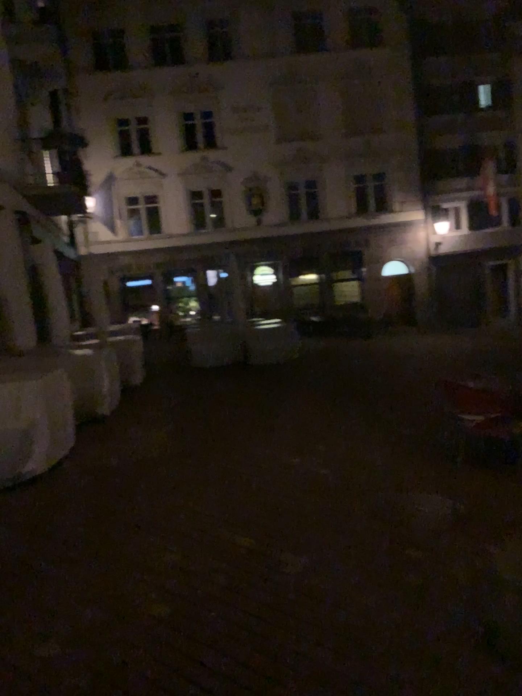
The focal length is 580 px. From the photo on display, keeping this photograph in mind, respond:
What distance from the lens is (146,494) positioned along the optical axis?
470 centimetres

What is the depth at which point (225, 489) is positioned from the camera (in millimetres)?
4789

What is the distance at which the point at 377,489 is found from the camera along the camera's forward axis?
15.4 feet

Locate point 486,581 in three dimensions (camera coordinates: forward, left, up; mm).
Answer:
(3064, -1192, -1269)

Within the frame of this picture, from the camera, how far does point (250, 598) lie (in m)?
3.10

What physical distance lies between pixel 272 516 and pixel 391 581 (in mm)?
1180

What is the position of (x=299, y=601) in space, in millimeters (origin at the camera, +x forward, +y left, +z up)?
(3057, -206, -1365)

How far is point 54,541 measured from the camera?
12.8 feet

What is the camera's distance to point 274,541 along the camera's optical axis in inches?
150

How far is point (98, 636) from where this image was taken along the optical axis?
9.10 ft

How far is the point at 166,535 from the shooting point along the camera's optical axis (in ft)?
12.9

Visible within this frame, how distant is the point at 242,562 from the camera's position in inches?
138

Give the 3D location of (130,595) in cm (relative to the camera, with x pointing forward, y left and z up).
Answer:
(315, 70, -138)

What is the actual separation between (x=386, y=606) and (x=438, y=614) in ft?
0.83
